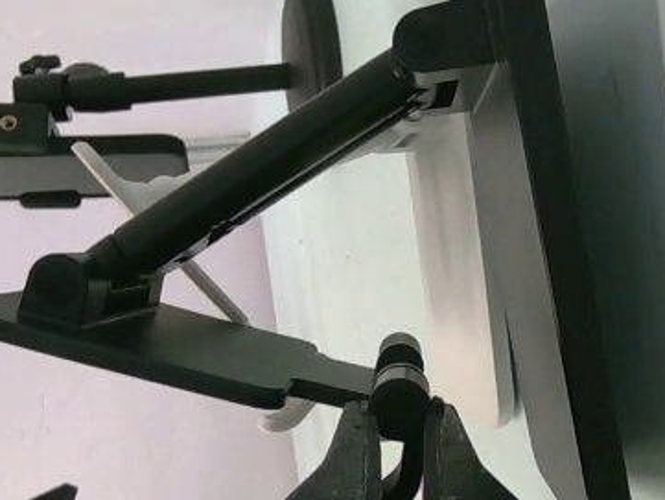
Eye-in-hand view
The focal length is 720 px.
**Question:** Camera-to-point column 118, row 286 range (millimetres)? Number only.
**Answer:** 166

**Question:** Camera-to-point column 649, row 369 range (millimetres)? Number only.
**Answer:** 143

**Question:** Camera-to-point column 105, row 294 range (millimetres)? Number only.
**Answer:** 164

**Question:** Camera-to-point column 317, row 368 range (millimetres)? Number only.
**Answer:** 173

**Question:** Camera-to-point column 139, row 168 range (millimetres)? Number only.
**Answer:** 425

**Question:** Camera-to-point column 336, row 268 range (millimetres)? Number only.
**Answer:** 502

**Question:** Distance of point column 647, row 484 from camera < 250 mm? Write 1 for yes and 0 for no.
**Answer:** 1

